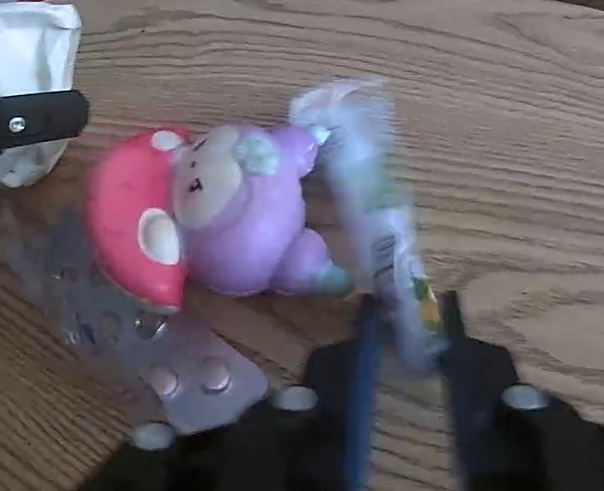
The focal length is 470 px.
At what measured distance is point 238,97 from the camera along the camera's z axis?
0.20 metres

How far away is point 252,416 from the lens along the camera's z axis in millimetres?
80

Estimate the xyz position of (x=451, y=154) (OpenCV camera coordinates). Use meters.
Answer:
(0.054, -0.033, 0.161)

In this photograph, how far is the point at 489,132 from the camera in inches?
6.48

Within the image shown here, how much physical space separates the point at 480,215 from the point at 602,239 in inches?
1.68

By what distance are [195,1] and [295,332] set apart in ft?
0.76

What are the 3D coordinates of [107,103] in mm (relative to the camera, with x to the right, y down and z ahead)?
(-104, -69, 221)

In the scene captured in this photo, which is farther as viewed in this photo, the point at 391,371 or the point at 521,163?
the point at 521,163

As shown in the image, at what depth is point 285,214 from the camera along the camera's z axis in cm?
12.2

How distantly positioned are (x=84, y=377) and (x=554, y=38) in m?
0.25

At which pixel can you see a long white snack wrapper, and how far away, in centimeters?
(369, 202), 12.7 centimeters

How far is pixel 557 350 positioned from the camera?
0.12 metres

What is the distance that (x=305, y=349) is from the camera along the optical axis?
0.434ft

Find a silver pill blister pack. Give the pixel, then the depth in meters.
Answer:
(164,354), 0.139 meters

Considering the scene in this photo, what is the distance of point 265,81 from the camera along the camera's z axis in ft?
0.67

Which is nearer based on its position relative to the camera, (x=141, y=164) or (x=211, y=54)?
(x=141, y=164)

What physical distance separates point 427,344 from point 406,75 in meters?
0.13

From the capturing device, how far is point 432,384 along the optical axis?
0.12m
